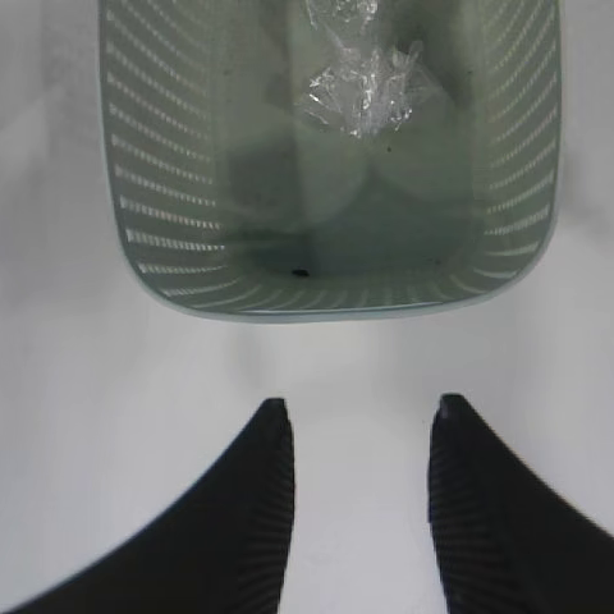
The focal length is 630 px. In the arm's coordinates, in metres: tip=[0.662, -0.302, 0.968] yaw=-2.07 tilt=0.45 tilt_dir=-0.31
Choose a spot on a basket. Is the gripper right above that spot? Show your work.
Basket: pixel (337, 306)
Where the gripper would land: (384, 343)
Gap right in the picture ≈ -0.014 m
Gap up in the picture ≈ 0.019 m
Picture right, in the arm's axes = (cos(yaw), sin(yaw)) = (cos(-2.07), sin(-2.07)) = (-0.479, -0.878)
Picture up, in the arm's axes = (-sin(yaw), cos(yaw)) = (0.878, -0.479)
Move = gap right × picture right + gap up × picture up = -0.014 × (-0.479, -0.878) + 0.019 × (0.878, -0.479) = (0.023, 0.003) m
Goal = tip + move = (0.662, -0.302) + (0.023, 0.003) = (0.685, -0.299) m
Distance to move = √(0.023² + 0.003²) = 0.023 m
Lined up (within 0.02 m)? 0.023 ≥ 0.02, so no
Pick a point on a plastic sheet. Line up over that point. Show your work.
Plastic sheet: pixel (361, 83)
Where the gripper would land: (384, 343)
Gap right in the picture ≈ -0.007 m
Gap up in the picture ≈ 0.111 m
Picture right, in the arm's axes = (cos(yaw), sin(yaw)) = (cos(-2.07), sin(-2.07)) = (-0.479, -0.878)
Picture up, in the arm's axes = (-sin(yaw), cos(yaw)) = (0.878, -0.479)
Move = gap right × picture right + gap up × picture up = -0.007 × (-0.479, -0.878) + 0.111 × (0.878, -0.479) = (0.101, -0.047) m
Goal = tip + move = (0.662, -0.302) + (0.101, -0.047) = (0.763, -0.349) m
Distance to move = √(0.101² + (-0.047)²) = 0.111 m
Lined up before the move (within 0.02 m)? 0.111 ≥ 0.02, so no
